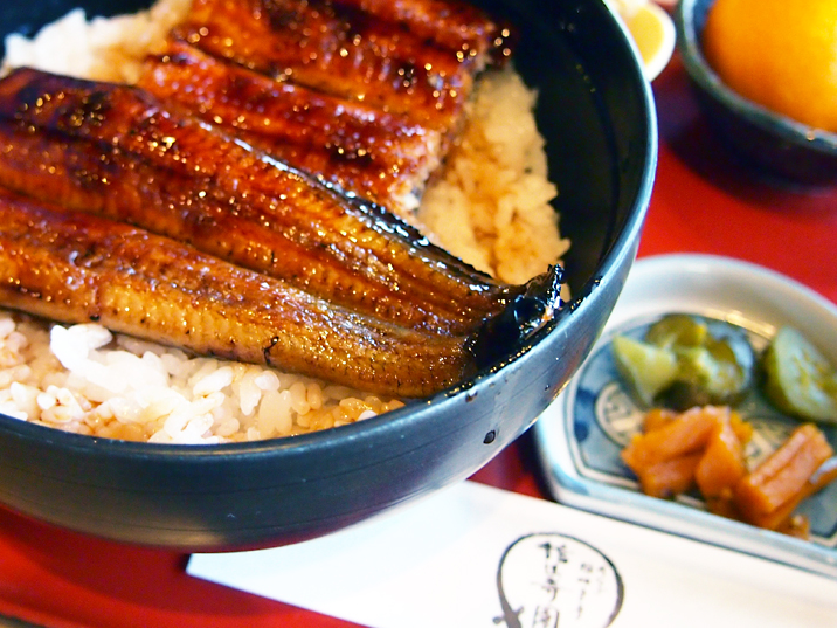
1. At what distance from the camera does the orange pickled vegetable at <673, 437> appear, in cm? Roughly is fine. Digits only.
22
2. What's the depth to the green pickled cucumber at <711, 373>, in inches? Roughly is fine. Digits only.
9
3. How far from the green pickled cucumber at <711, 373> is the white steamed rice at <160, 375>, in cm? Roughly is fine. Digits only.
11
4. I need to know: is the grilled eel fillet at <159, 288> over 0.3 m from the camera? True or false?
False.
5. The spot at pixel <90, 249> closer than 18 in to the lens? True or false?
True.
